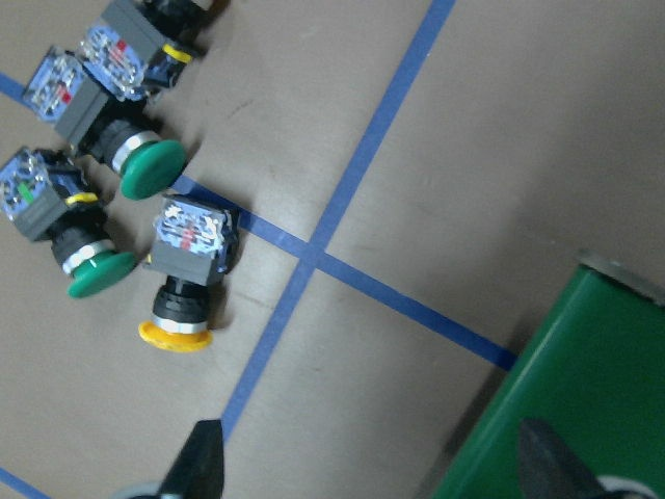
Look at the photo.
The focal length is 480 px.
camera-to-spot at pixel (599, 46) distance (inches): 8.8
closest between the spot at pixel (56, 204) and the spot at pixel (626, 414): spot at pixel (626, 414)
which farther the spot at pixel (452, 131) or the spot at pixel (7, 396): spot at pixel (7, 396)
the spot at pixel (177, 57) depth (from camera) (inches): 9.2
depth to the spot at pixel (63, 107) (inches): 9.4
